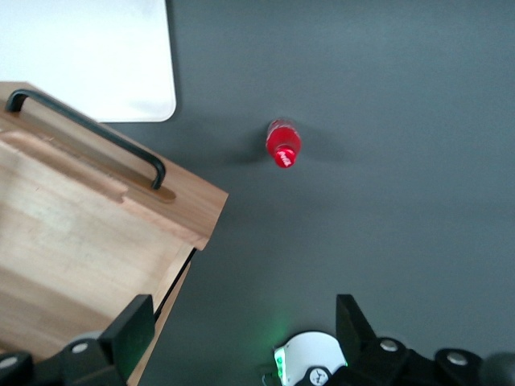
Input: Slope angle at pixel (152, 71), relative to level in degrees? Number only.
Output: 1
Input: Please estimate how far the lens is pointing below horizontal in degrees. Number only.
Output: 69
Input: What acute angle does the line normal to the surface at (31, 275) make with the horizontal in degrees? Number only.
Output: 84
